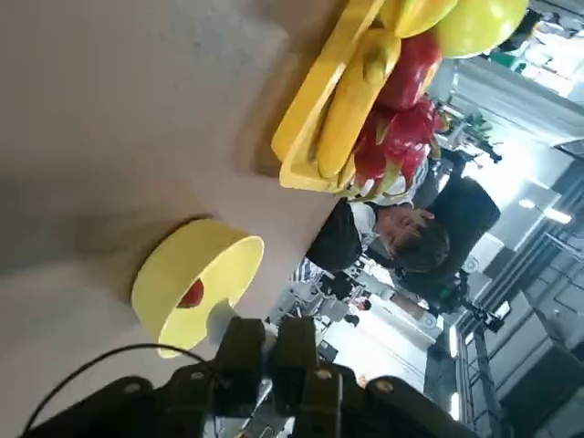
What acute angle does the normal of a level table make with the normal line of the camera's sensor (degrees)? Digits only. 73
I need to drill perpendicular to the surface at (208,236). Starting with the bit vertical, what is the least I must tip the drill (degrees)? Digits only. 78
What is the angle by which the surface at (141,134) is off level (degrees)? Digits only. 0
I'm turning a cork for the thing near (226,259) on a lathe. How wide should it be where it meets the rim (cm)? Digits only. 11
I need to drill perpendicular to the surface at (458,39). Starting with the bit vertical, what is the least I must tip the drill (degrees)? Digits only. 54
